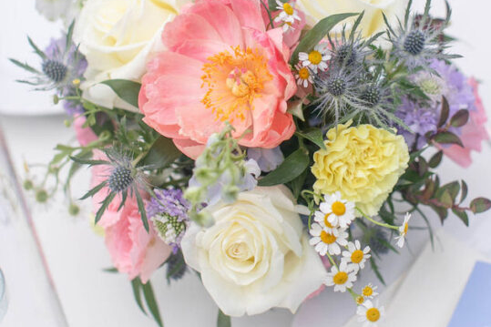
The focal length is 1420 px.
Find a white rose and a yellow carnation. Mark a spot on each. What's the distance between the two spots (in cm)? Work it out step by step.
White rose: at (126, 23), depth ≈ 86.7 cm
Yellow carnation: at (360, 164), depth ≈ 82.8 cm
Difference across the image ≈ 16.4 cm
Depth difference = 86.7 − 82.8 = 3.9 cm
Straight-line distance = √(difference across the image² + depth difference²) = √(16.4² + 3.9²) = 16.9 cm
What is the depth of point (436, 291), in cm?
92.2
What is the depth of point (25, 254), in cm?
81.9
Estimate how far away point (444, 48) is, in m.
0.861
